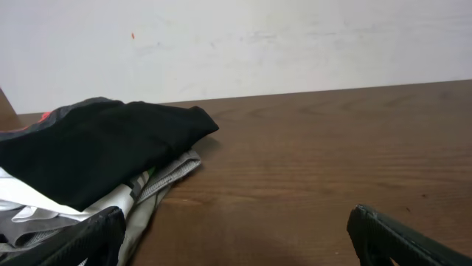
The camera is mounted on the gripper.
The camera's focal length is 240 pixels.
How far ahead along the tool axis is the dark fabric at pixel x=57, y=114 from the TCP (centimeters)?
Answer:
26.2 cm
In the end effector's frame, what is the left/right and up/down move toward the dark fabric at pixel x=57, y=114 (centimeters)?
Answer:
left 27.1 cm; down 5.9 cm
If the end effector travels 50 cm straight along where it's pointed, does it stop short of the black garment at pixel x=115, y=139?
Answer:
no
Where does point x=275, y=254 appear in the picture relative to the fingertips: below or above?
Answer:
below
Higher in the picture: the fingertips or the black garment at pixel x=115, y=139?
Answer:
the black garment at pixel x=115, y=139
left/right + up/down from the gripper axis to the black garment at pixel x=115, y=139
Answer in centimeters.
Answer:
left 14.8 cm; down 6.2 cm
